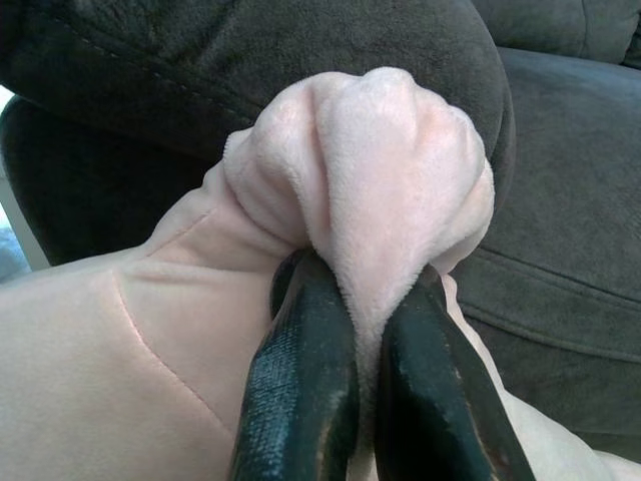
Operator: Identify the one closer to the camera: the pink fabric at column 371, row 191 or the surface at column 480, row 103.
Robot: the pink fabric at column 371, row 191
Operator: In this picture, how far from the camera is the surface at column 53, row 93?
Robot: around 14.4 cm
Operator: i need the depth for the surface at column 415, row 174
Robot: around 7.4 cm
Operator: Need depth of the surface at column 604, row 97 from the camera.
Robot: around 37.5 cm
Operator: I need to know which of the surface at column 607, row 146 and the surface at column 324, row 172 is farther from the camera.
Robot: the surface at column 607, row 146
